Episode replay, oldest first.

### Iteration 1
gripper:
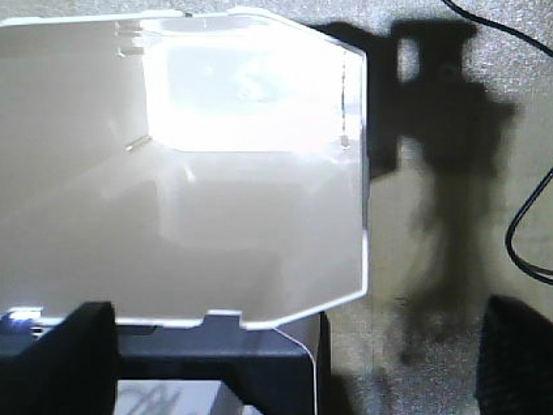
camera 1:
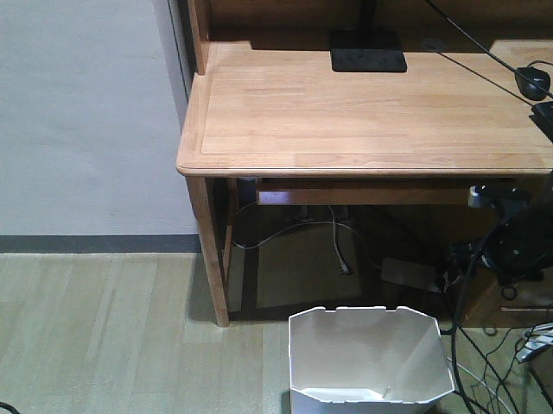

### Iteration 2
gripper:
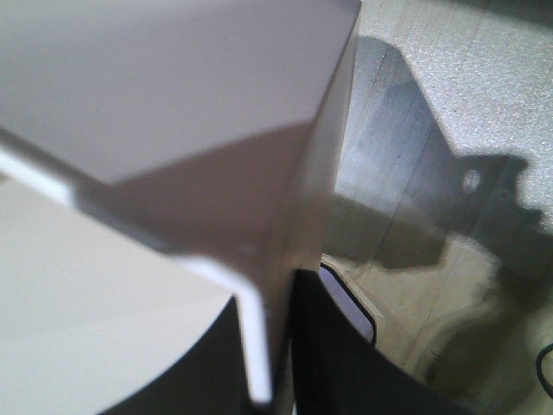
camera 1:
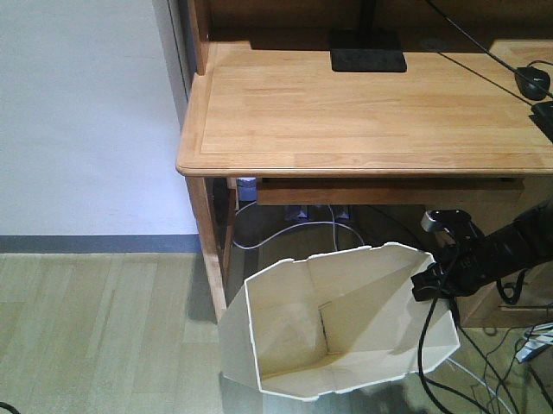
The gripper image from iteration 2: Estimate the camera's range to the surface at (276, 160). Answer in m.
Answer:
0.10
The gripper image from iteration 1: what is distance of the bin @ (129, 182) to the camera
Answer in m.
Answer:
0.66
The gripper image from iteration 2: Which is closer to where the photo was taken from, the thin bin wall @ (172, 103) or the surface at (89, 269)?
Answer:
thin bin wall @ (172, 103)
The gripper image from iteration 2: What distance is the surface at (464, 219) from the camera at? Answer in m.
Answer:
0.64
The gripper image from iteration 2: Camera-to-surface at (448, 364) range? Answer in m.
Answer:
0.68
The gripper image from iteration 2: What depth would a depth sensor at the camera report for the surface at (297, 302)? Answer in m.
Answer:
0.10
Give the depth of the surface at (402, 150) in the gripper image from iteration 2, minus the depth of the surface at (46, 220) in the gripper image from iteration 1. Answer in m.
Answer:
0.12
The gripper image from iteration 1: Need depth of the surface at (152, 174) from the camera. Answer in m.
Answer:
0.70
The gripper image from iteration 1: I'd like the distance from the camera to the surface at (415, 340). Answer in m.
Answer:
0.89
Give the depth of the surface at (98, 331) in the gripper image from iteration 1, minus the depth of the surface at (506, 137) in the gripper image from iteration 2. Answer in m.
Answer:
-0.50
